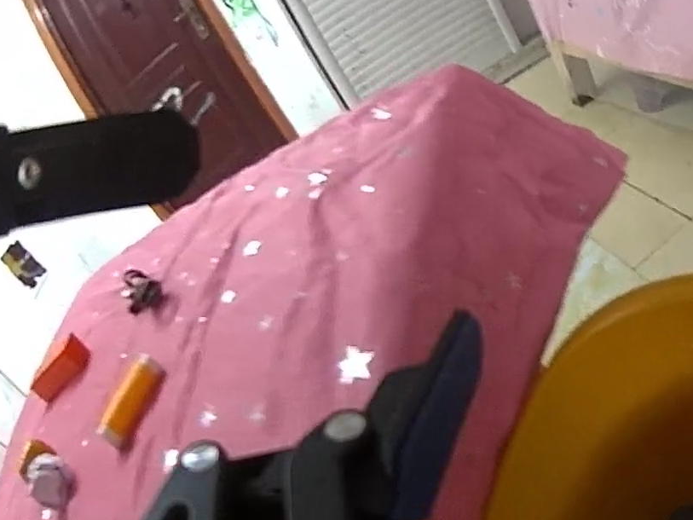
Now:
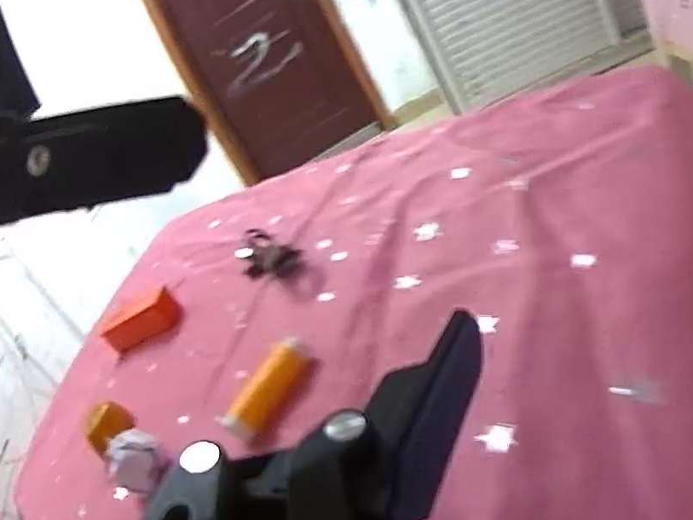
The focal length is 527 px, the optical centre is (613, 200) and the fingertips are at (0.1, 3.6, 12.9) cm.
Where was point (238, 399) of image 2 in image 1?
[107, 413]
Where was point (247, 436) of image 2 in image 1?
[117, 441]
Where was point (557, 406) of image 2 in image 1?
[296, 385]
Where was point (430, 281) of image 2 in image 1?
[242, 292]
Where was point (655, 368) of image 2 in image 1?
[366, 344]
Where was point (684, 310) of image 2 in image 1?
[401, 289]
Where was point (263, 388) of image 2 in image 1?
[124, 400]
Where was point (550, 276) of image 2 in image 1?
[316, 273]
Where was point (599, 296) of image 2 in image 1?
[346, 284]
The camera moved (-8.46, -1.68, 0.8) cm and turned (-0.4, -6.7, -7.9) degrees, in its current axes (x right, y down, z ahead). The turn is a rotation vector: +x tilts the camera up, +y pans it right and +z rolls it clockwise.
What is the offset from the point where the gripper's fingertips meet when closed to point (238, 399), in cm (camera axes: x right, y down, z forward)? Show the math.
In image 1: (107, 413)
Lens distortion: too large to triangulate
Depth ≈ 17.8 cm
Right of the camera ≈ -16.7 cm
Down from the camera ≈ 8.9 cm
From the fingertips = (right, down, depth) - fingertips = (-16.7, 8.9, 17.8) - (0.1, 3.6, 12.9) = (-16.8, 5.3, 4.9) cm
Between the fingers? no
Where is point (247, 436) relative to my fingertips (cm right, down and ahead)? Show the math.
In image 1: (117, 441)
Lens distortion: too large to triangulate
Depth ≈ 16.9 cm
Right of the camera ≈ -15.8 cm
Down from the camera ≈ 10.2 cm
From the fingertips = (right, down, depth) - fingertips = (-15.8, 10.2, 16.9) - (0.1, 3.6, 12.9) = (-15.9, 6.6, 4.0) cm
Between the fingers? no
